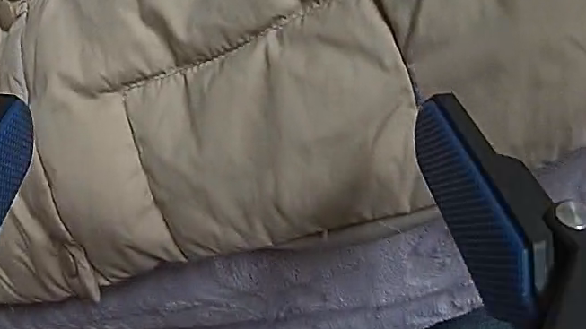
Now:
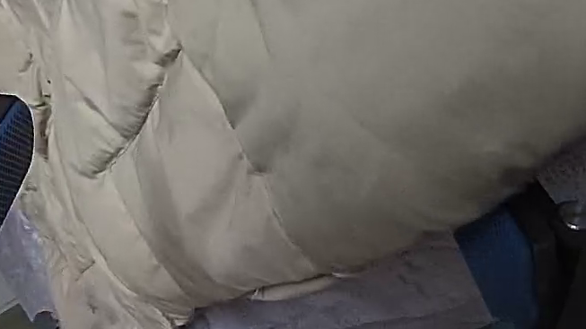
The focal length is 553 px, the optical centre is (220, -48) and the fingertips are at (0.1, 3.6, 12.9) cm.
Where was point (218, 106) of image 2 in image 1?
[391, 44]
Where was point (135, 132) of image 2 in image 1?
[209, 57]
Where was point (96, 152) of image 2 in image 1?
[123, 69]
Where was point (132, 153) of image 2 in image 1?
[187, 78]
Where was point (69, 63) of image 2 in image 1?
out of view
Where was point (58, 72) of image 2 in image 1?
out of view
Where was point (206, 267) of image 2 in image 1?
[287, 202]
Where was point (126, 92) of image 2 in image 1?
[242, 15]
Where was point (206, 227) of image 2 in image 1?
[315, 157]
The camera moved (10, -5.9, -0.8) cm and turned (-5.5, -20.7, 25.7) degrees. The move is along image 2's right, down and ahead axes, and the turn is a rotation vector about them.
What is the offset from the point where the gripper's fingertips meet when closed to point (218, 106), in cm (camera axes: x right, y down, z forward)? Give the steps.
Match in image 1: (391, 44)
Lens distortion: small
Without the rotation = (391, 44) rotated by (5.5, 20.7, -25.7) degrees = (659, -146)
Disparity in x = 659 - 218 = 441 px
Pixels from centre = 659 - 220 = 439 px
Depth = (focal length · move right - pixels from centre · move ahead) / disparity = (553 · 10 - 439 · (-0.8)) / 441 = (5530 - (-351.2)) / 441 = 5881.2 / 441 = 13.3 cm
Right of the camera = (x - centre x) · depth / focal length = (218 - 220) · 13.3 / 553 = 0.0 cm
Down from the camera = (y - centre y) · depth / focal length = (106 - (-48)) · 13.3 / 553 = 3.7 cm
From the fingertips = (right, down, depth) - fingertips = (0.0, 3.7, 13.3) - (0.1, 3.6, 12.9) = (-0.1, 0.1, 0.4) cm
Between the fingers? yes
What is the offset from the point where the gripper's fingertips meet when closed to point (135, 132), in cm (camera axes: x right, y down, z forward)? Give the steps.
Match in image 1: (209, 57)
Lens distortion: small
Without the rotation = (209, 57) rotated by (5.5, 20.7, -25.7) degrees = (447, -43)
Disparity in x = 447 - 135 = 312 px
Pixels from centre = 447 - 220 = 227 px
Depth = (focal length · move right - pixels from centre · move ahead) / disparity = (553 · 10 - 227 · (-0.8)) / 312 = (5530 - (-181.6)) / 312 = 5711.6 / 312 = 18.3 cm
Right of the camera ≈ -3.0 cm
Down from the camera ≈ 6.3 cm
From the fingertips = (right, down, depth) - fingertips = (-3.0, 6.3, 18.3) - (0.1, 3.6, 12.9) = (-3.1, 2.7, 5.4) cm
Between the fingers? no
